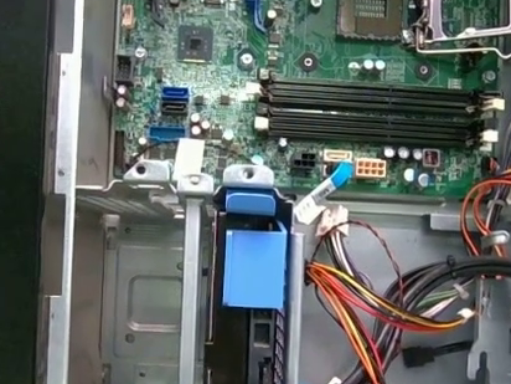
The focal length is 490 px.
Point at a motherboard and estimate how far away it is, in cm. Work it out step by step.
Location: (266, 50)
Opposite edges: (117, 68), (497, 68)
Apparent size = 497 - 117 = 380 px
True size ≈ 24.1 cm
Depth = focal length * true size / apparent size = 490 * 24.1 / 380 = 31.1 cm
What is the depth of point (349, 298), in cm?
25.3
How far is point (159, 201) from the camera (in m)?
0.21
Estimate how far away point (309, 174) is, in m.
0.31
